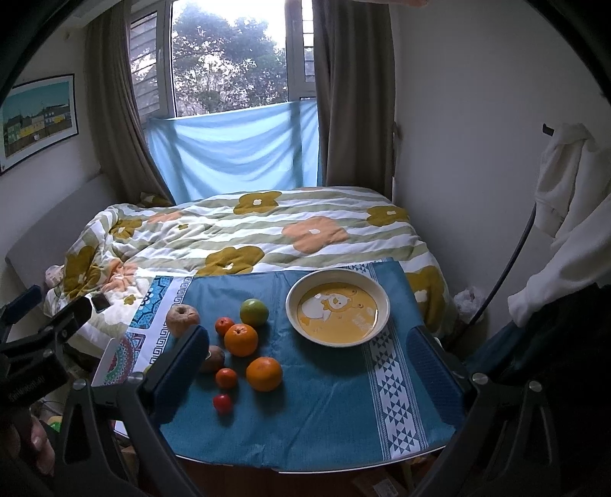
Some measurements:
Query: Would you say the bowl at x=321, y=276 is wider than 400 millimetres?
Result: No.
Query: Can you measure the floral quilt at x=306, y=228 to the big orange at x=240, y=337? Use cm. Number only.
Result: 75.5
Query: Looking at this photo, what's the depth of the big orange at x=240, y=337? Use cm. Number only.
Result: 36.9
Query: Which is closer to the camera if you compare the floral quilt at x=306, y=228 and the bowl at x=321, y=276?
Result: bowl
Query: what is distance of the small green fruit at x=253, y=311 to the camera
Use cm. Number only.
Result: 41.7
